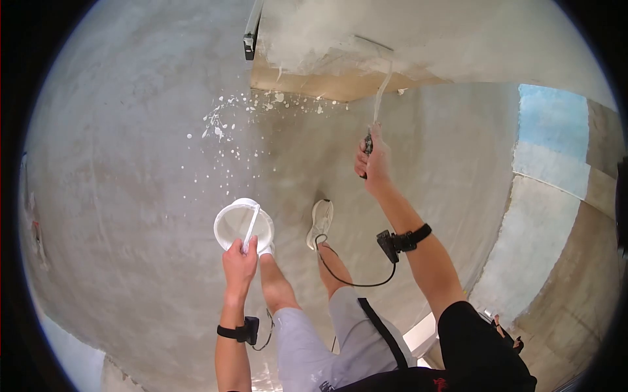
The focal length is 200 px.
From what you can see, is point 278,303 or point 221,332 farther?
point 278,303

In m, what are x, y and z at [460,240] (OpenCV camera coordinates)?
(1.608, 0.390, 1.966)

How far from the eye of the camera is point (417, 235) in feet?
1.152

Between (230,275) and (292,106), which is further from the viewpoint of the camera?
(292,106)

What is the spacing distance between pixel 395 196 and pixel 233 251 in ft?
1.180

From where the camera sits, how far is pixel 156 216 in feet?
2.554

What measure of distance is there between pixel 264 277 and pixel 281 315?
0.806ft

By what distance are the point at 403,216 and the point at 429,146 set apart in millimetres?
1185

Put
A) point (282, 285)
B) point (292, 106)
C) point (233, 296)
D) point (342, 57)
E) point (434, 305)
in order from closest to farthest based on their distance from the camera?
point (434, 305) < point (233, 296) < point (342, 57) < point (282, 285) < point (292, 106)

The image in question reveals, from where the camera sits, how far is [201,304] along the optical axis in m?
1.023

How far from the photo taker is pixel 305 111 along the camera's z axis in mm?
884

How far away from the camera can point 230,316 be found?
338mm

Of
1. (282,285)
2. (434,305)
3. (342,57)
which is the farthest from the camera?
(282,285)

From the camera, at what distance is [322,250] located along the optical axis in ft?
2.737

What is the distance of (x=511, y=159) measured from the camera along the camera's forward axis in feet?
6.845

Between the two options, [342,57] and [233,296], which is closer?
[233,296]

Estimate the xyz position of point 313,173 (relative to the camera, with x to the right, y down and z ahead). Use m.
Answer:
(-0.058, -0.174, 1.031)

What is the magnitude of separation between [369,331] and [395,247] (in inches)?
11.74

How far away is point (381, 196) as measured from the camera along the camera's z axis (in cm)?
37.6

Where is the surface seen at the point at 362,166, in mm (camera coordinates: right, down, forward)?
(76, -84, 401)

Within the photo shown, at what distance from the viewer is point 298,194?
1.033 m

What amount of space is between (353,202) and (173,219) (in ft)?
3.315

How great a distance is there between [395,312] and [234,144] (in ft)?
6.756
